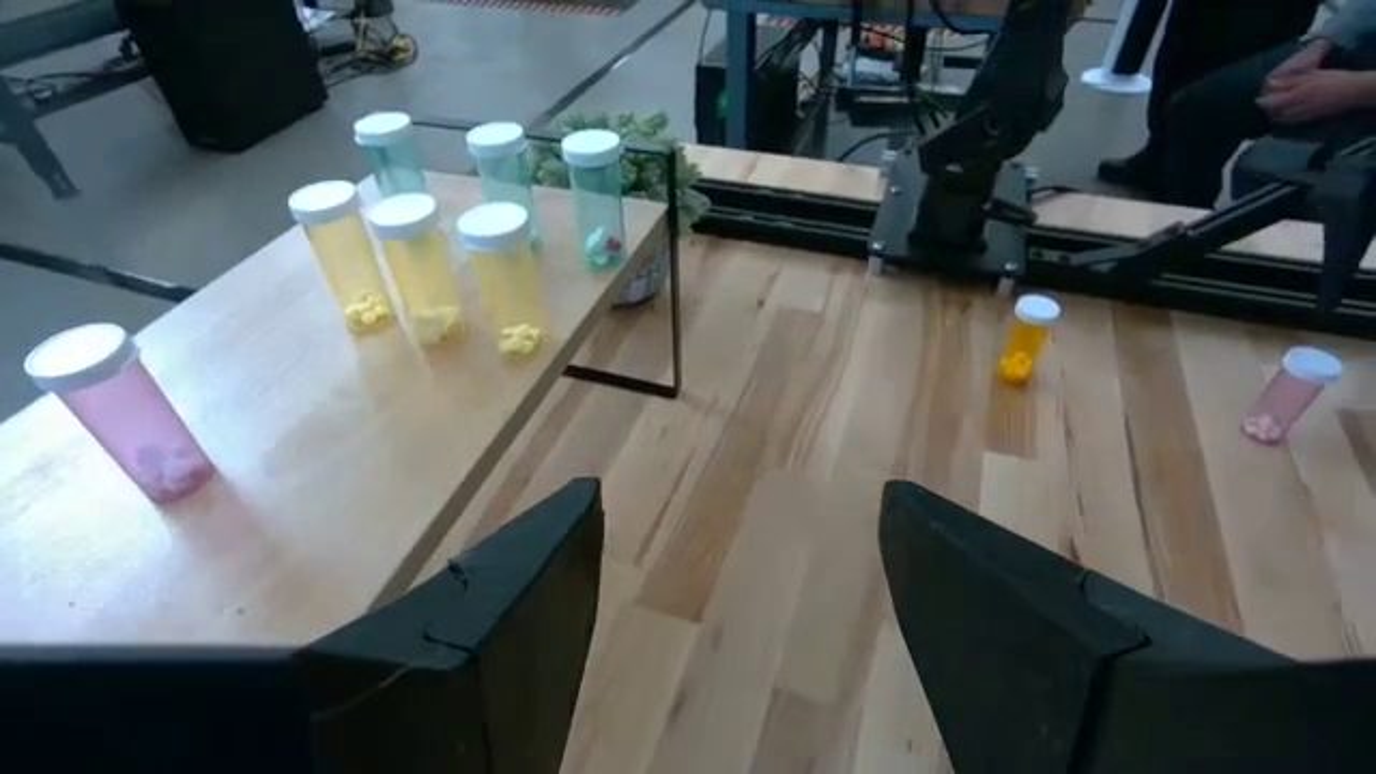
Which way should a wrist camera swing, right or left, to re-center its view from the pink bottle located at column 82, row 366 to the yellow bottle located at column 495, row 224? Right.
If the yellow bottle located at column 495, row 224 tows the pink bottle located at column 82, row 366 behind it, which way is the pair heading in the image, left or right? Right.
